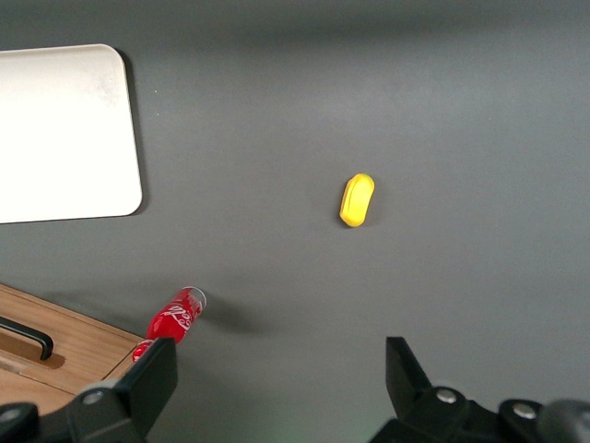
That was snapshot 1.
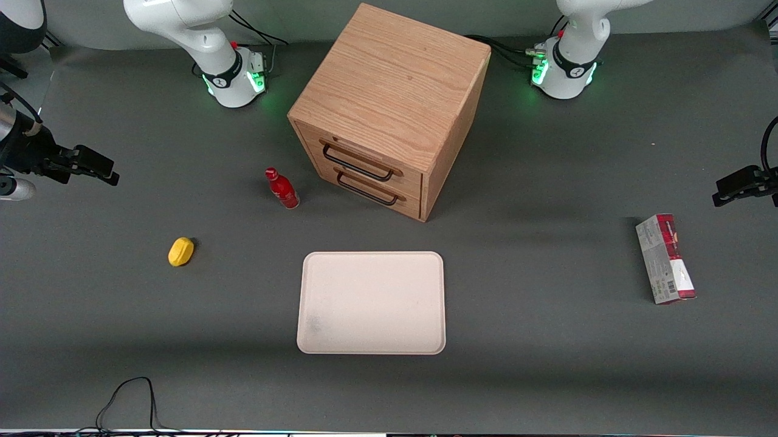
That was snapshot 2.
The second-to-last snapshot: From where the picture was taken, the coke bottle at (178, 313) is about 524 millimetres away.
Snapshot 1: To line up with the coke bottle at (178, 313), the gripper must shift left.
